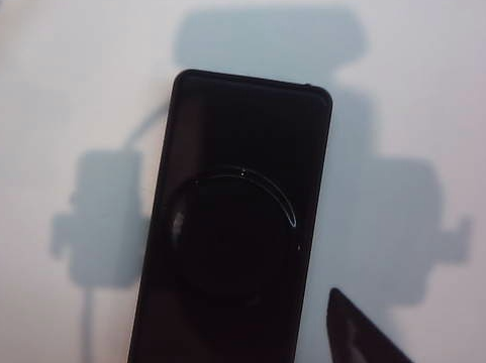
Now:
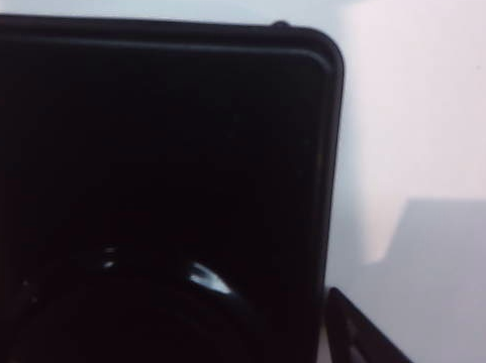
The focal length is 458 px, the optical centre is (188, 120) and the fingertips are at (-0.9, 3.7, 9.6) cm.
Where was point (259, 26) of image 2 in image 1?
[299, 84]
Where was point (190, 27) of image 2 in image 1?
[271, 77]
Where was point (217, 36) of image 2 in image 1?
[281, 82]
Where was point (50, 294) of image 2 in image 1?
[200, 182]
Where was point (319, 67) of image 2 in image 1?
[322, 103]
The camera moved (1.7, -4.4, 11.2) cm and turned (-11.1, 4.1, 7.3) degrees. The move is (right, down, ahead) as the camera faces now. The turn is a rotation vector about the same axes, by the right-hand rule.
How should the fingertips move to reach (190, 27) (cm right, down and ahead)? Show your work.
Same point in image 1: (271, 77)
Lens distortion: small
With the camera's turn undone = (271, 77) rotated by (11.1, -4.1, -7.3) degrees = (228, -23)
Shift in y = -23 - 27 = -50 px
Pixels from centre = -23 - 120 = -143 px
Depth = (focal length * move down - pixels from centre * move ahead) / shift = (458 * (-4.4) - (-143) * 11.2) / (-50) = (-2015.2 - (-1601.6)) / (-50) = -413.6 / (-50) = 8.3 cm
Right of the camera = (x - centre x) * depth / focal length = (190 - 188) * 8.3 / 458 = 0.0 cm
Down from the camera = (y - centre y) * depth / focal length = (27 - 120) * 8.3 / 458 = -1.7 cm
From the fingertips = (right, down, depth) - fingertips = (0.0, -1.7, 8.3) - (-0.9, 3.7, 9.6) = (0.9, -5.4, -1.3) cm
Is that point where the fingertips would close? no
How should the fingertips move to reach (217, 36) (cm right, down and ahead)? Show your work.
Same point in image 1: (281, 82)
Lens distortion: small
With the camera's turn undone = (281, 82) rotated by (11.1, -4.1, -7.3) degrees = (239, -19)
Shift in y = -19 - 36 = -55 px
Pixels from centre = -19 - 120 = -139 px
Depth = (focal length * move down - pixels from centre * move ahead) / shift = (458 * (-4.4) - (-139) * 11.2) / (-55) = (-2015.2 - (-1556.8)) / (-55) = -458.4 / (-55) = 8.3 cm
Right of the camera = (x - centre x) * depth / focal length = (217 - 188) * 8.3 / 458 = 0.5 cm
Down from the camera = (y - centre y) * depth / focal length = (36 - 120) * 8.3 / 458 = -1.5 cm
From the fingertips = (right, down, depth) - fingertips = (0.5, -1.5, 8.3) - (-0.9, 3.7, 9.6) = (1.4, -5.2, -1.3) cm
Is that point where the fingertips would close? no
